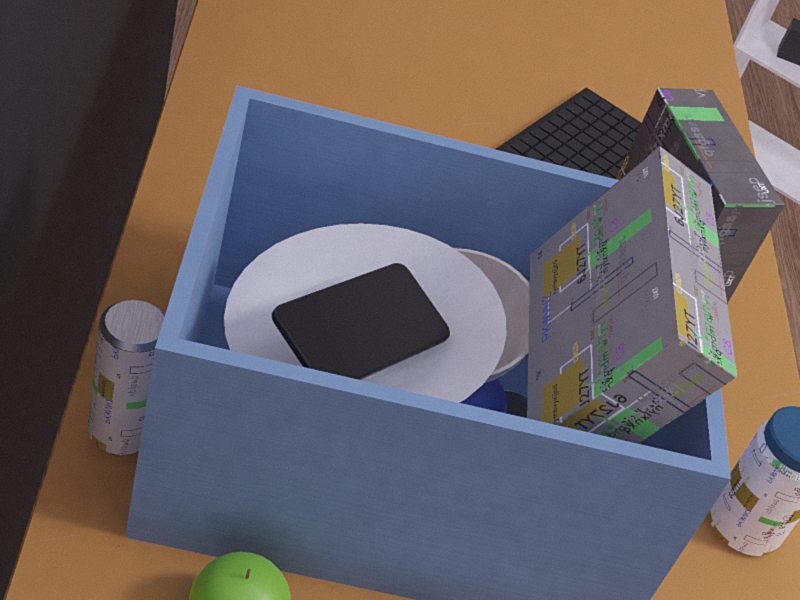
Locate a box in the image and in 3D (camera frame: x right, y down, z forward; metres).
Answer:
(630, 307), at (0.163, 0.005, 0.957)

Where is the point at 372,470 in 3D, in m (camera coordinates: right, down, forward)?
(-0.019, 0.121, 0.956)

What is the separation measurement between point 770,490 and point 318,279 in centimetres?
40.9

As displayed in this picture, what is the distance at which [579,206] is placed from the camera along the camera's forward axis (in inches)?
44.96

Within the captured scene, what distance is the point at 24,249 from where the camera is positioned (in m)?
1.28

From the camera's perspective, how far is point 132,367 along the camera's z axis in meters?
1.01

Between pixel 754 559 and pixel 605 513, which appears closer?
pixel 605 513

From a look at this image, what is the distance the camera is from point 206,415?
931 millimetres

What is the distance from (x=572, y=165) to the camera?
1.48 m

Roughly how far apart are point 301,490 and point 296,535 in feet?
0.18

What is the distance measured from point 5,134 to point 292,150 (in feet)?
0.76

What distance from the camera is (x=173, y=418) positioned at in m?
0.94

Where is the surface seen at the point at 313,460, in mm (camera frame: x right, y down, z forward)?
(-61, 113, 954)

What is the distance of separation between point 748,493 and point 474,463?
0.31 metres

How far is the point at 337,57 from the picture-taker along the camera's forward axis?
154.6cm

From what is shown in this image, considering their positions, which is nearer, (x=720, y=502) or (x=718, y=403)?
(x=718, y=403)

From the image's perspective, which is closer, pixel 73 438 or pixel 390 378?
pixel 390 378

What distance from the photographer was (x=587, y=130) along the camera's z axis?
1.53m
